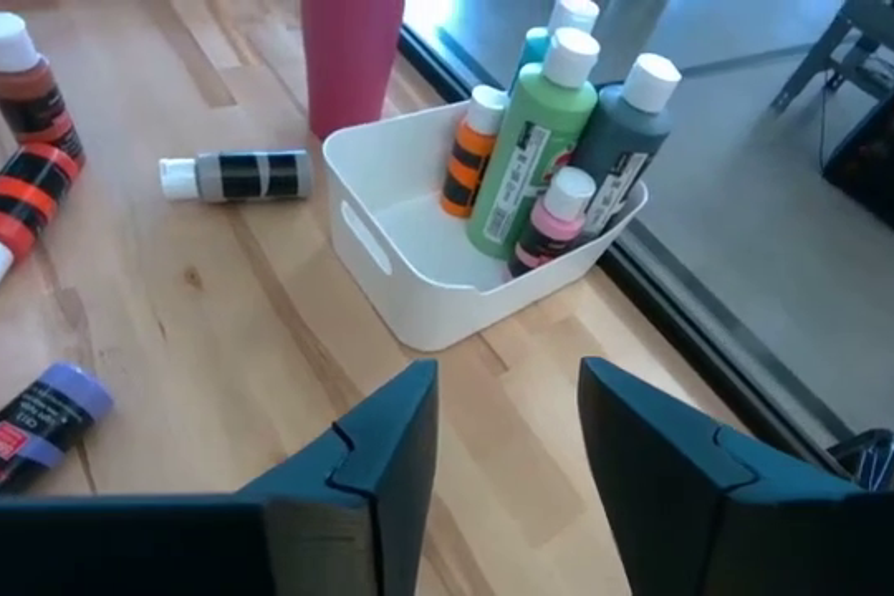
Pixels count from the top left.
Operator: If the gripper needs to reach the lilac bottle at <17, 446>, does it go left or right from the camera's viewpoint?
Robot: left
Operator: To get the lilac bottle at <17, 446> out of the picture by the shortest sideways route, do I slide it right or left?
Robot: left
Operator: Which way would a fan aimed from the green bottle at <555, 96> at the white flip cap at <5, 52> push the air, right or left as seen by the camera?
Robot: left
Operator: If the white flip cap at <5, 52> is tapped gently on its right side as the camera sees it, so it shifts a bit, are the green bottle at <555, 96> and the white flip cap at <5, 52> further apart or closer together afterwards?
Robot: further apart
